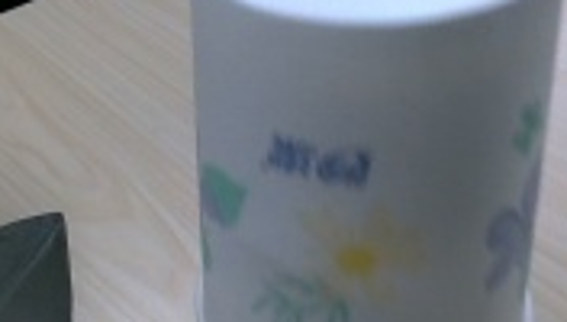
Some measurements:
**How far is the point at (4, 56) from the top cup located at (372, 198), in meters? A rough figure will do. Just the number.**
0.41

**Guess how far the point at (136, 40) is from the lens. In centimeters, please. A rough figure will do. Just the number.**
46

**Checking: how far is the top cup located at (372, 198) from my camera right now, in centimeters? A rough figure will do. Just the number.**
10

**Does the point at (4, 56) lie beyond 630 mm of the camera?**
No

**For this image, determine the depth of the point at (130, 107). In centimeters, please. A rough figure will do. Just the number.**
40

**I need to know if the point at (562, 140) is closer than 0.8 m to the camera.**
Yes

